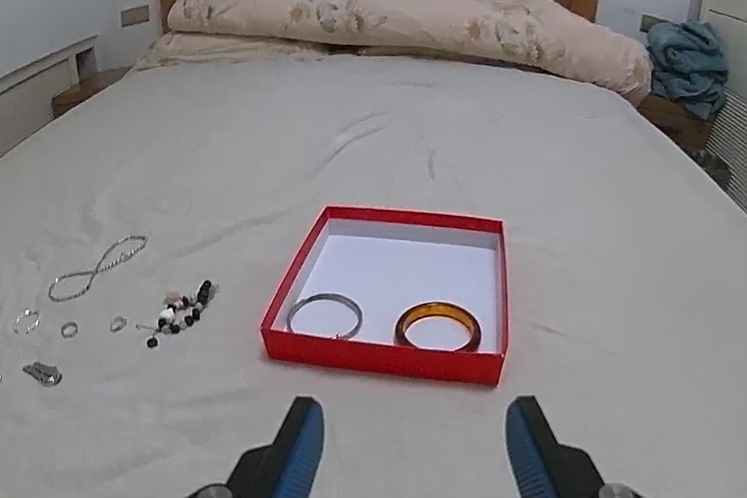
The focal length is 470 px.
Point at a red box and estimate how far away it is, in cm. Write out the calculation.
Pixel: (391, 290)
Edges: (282, 281), (507, 304)
Size in the image = sqrt((507 - 282)^2 + (304 - 281)^2) = 226 px
Actual size: about 21.9 cm
Depth = focal length * actual size / size in the image = 470 * 21.9 / 226 = 45.5 cm
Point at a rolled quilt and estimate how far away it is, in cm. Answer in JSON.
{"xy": [407, 8], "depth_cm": 127.7}
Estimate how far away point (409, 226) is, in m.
0.534
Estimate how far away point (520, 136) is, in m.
0.870
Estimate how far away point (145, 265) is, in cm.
49.3
